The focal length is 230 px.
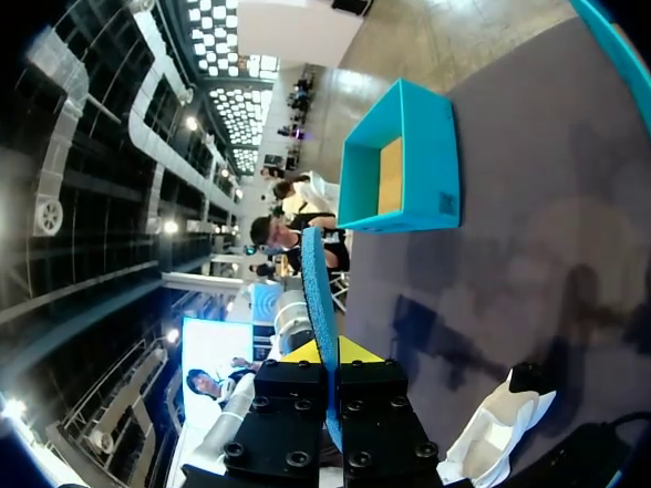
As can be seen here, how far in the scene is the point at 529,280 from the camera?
23.8 cm

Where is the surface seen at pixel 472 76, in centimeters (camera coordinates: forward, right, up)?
(32.9, 31.1, 36.7)

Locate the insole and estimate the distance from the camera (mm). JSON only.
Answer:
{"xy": [317, 280], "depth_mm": 95}

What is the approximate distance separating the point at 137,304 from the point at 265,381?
6.98 metres

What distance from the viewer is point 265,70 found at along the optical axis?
5.56m

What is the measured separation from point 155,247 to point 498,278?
768.0 centimetres

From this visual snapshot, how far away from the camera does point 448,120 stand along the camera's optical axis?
400 mm

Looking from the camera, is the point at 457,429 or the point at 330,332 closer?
the point at 330,332

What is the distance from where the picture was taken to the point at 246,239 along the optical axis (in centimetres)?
739.1

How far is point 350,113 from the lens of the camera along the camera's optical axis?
11.612 ft

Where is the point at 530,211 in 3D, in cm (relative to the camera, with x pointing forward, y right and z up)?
(24.4, 30.4, 5.2)

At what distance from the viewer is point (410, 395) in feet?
1.51

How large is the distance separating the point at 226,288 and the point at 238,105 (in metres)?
5.93

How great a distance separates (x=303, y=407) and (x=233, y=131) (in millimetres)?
8759

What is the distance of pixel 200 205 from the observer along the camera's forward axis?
7356mm

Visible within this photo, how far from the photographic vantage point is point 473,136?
0.36 meters

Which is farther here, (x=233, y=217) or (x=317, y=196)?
(x=233, y=217)

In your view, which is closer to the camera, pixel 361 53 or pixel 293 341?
pixel 293 341
